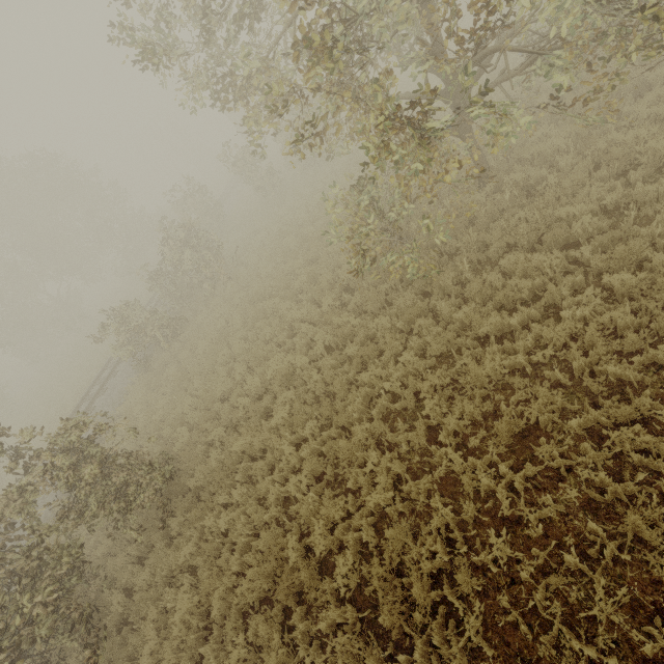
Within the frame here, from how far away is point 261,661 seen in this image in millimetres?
5695

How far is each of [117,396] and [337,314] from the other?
1240 cm

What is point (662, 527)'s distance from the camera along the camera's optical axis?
3.93 meters

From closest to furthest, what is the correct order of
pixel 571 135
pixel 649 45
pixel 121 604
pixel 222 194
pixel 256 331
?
pixel 649 45 < pixel 121 604 < pixel 571 135 < pixel 256 331 < pixel 222 194

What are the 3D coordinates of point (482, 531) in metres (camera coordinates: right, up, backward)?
(2.30, -3.04, -5.05)

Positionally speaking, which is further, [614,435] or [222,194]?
[222,194]

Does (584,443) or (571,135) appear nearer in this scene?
(584,443)

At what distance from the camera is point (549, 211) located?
7605 millimetres

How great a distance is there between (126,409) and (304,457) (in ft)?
33.0

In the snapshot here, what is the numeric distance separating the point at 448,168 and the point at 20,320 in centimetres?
3281

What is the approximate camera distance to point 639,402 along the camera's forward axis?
15.7 ft

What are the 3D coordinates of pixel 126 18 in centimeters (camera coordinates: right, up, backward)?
(-458, 699, -739)

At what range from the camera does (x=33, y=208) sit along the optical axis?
26.6m

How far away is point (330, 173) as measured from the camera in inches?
756

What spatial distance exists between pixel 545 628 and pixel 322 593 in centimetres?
327

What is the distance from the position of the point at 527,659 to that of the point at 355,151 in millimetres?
19910

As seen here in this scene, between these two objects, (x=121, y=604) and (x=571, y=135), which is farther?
(x=571, y=135)

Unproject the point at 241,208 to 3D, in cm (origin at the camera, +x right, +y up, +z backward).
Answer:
(-690, 942, -2523)

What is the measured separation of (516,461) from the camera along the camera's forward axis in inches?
211

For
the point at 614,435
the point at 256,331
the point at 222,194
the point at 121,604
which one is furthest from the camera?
the point at 222,194

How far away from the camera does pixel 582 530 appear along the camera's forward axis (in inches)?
175

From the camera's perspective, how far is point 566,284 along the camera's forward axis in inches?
252

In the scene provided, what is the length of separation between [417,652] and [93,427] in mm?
8166
